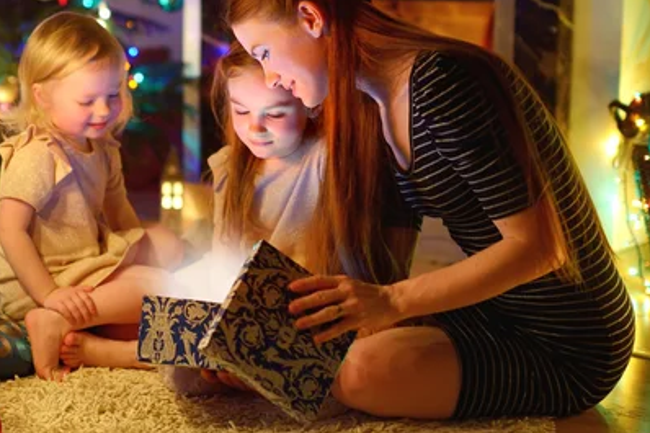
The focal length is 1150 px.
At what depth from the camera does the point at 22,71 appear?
2.30 meters

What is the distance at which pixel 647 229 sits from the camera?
3.09 metres

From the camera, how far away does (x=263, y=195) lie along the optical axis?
209cm

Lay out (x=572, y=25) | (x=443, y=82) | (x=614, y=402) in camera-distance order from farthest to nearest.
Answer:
(x=572, y=25), (x=614, y=402), (x=443, y=82)

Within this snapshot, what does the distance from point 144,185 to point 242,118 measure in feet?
9.15

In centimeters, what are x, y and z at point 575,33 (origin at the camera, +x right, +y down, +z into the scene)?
(77, -56, 355)

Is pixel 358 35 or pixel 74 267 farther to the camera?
pixel 74 267

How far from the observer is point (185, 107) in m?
3.92

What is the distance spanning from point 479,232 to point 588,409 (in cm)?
43

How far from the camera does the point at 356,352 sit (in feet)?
5.88

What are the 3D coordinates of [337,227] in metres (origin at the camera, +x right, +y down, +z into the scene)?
(0.02, 0.02, 1.86)

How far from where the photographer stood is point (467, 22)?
12.0 ft

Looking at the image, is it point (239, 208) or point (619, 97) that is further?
point (619, 97)

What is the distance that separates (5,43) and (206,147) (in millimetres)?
770

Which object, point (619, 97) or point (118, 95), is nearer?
point (118, 95)

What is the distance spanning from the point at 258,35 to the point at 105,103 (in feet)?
1.88

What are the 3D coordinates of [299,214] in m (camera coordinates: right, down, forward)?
(-0.05, 0.00, 2.06)

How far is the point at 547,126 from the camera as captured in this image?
1.80 meters

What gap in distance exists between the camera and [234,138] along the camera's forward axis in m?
2.08

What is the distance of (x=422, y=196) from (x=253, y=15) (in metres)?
0.39

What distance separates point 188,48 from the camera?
3.97 meters

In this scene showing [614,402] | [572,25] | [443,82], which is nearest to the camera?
[443,82]

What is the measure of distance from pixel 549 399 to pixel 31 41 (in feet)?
3.99
